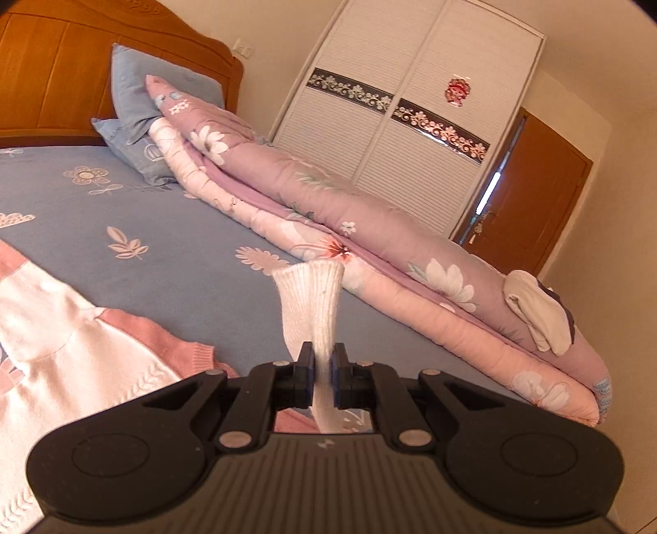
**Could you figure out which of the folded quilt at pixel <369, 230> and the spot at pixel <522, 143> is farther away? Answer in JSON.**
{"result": "spot at pixel <522, 143>"}

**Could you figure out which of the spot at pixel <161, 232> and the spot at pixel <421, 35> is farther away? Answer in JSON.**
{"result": "spot at pixel <421, 35>"}

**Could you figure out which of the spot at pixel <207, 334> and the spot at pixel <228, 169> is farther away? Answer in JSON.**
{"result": "spot at pixel <228, 169>"}

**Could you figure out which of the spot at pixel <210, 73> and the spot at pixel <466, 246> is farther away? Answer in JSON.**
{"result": "spot at pixel <466, 246>"}

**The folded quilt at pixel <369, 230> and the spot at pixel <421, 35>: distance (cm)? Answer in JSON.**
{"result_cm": 211.3}

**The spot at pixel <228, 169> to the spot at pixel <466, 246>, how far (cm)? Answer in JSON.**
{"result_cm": 223.6}

